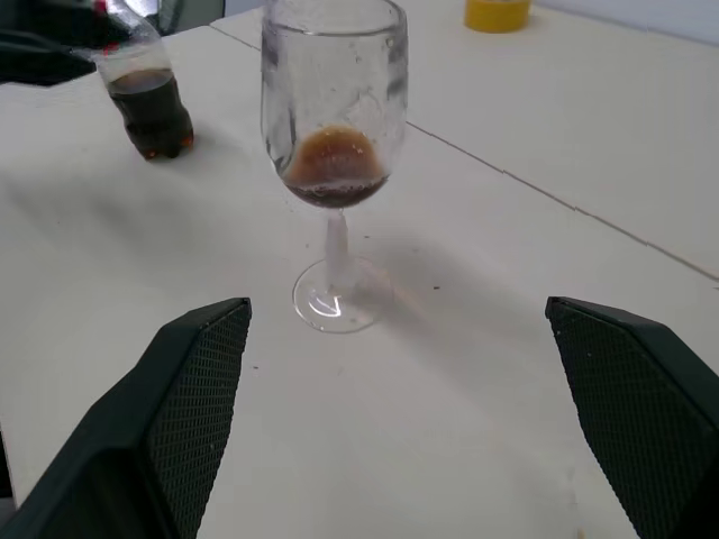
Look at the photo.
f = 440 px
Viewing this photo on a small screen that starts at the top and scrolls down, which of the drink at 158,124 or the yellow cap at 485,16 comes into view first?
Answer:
the yellow cap
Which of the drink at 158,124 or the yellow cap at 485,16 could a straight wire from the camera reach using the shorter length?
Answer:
the drink
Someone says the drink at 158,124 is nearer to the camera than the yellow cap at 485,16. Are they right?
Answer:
yes
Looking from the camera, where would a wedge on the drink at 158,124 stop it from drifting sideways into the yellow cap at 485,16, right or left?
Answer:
right
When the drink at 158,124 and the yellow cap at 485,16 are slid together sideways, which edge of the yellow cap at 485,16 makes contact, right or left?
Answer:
left
